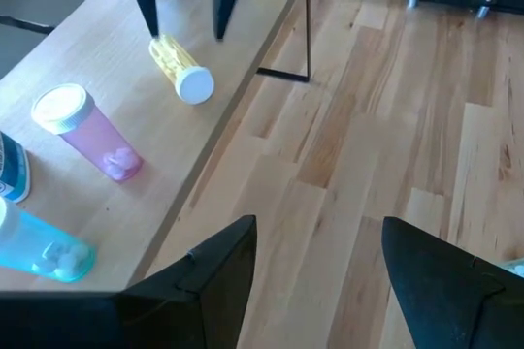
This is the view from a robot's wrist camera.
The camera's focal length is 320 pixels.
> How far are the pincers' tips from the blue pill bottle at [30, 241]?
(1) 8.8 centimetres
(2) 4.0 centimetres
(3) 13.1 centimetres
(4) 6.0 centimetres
3
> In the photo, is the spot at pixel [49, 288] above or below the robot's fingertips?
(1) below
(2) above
1
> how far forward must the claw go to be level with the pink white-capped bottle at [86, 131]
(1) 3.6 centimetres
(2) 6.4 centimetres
2
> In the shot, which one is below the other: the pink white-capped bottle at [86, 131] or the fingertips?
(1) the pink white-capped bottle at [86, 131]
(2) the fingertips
2
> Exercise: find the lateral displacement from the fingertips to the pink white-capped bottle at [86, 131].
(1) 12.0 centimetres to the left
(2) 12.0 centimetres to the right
1
